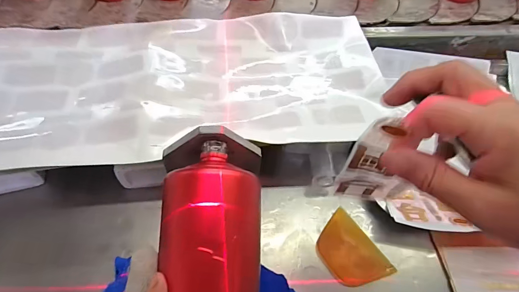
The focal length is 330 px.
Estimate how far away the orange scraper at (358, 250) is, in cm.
37.3
